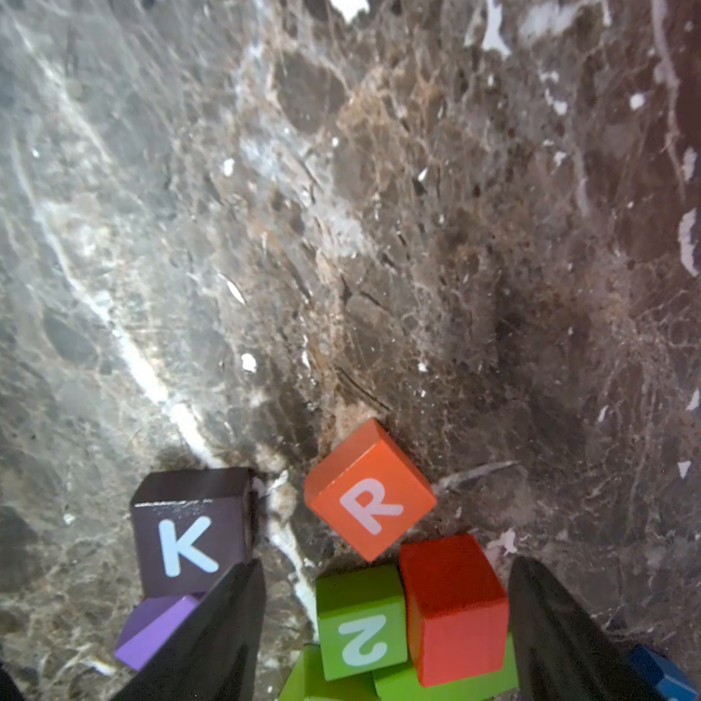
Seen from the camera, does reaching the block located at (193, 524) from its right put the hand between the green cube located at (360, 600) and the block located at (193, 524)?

Yes

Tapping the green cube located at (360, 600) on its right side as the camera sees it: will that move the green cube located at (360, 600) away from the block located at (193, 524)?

No

